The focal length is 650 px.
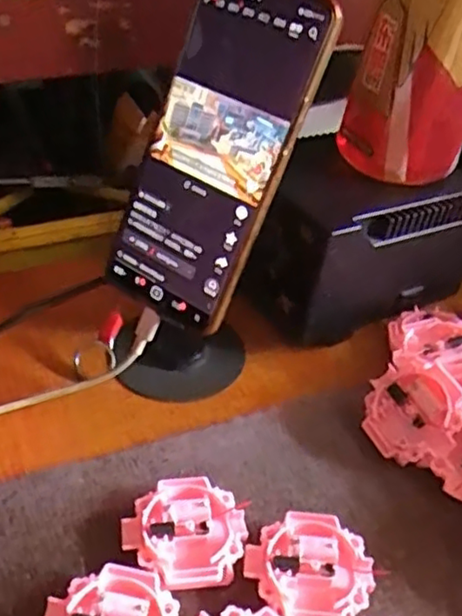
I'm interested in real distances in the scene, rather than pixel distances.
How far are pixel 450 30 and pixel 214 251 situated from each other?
0.17 meters

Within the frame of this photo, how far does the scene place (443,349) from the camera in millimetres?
372

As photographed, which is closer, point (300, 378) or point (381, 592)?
point (381, 592)

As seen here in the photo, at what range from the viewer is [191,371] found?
39.2 cm

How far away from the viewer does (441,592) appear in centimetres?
28.7

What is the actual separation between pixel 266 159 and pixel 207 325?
87mm

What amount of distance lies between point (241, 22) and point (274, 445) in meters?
0.21

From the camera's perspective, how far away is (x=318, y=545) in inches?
11.18

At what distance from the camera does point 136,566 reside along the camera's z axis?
0.889 feet

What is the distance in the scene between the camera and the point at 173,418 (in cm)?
36.1

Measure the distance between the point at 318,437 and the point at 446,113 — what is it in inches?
7.87

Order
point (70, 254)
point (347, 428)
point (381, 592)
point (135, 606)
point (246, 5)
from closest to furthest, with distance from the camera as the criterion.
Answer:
point (135, 606)
point (381, 592)
point (246, 5)
point (347, 428)
point (70, 254)

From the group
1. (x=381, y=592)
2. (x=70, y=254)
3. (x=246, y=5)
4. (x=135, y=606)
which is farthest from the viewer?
(x=70, y=254)

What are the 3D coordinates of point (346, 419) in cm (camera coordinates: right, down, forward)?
(6.5, 6.3, 36.2)

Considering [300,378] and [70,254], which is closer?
[300,378]

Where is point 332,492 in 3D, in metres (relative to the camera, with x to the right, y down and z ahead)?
(0.052, 0.094, 0.326)

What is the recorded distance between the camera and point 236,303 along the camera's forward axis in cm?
38.7

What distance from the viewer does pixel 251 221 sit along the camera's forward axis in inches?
12.46

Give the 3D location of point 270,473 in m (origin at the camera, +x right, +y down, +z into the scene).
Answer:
(0.020, 0.086, 0.332)

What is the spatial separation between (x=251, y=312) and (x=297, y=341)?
37 mm

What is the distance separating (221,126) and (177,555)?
0.668 ft

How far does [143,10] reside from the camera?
0.39 m
